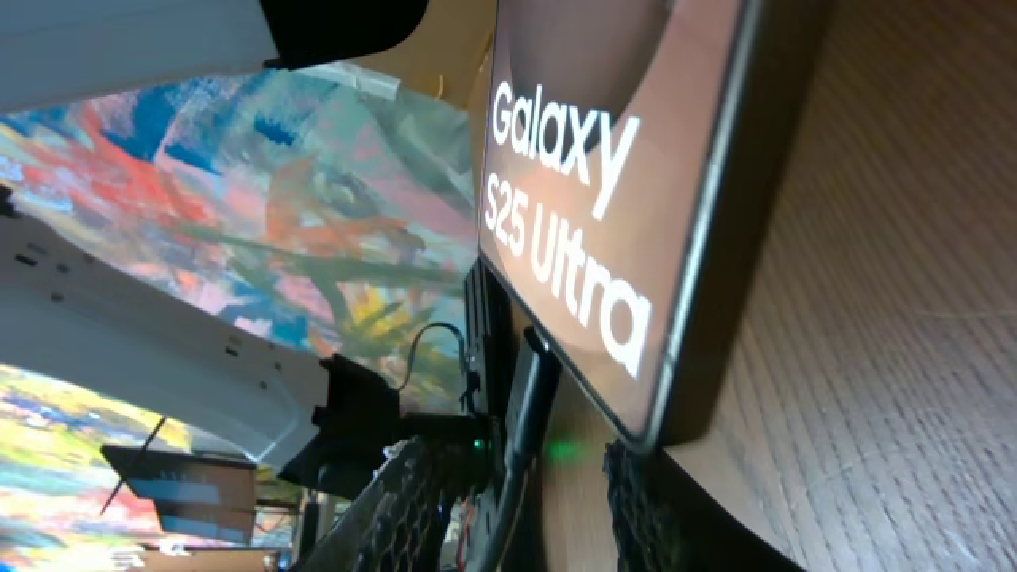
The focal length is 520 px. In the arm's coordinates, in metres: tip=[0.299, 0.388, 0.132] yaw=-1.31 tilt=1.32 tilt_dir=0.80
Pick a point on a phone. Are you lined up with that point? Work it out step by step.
Phone: pixel (647, 88)
Where the gripper would land if lowered straight down: (947, 522)
Offset right in the image ≈ 0.063 m (as if seen from straight overhead; perspective puts the point's pixel left of the landing spot)
Offset up in the image ≈ 0.029 m
Image right, in the arm's axes = (cos(yaw), sin(yaw)) = (cos(-1.31), sin(-1.31)) = (0.258, -0.966)
Image up, in the arm's axes = (-sin(yaw), cos(yaw)) = (0.966, 0.258)
Move = offset right × image right + offset up × image up = 0.063 × (0.258, -0.966) + 0.029 × (0.966, 0.258) = (0.044, -0.053) m
New position = tip + move = (0.299, 0.388) + (0.044, -0.053) = (0.343, 0.335) m
Distance to move = √(0.044² + (-0.053)²) = 0.069 m
Lined up (within 0.02 m)? 0.069 ≥ 0.02, so no
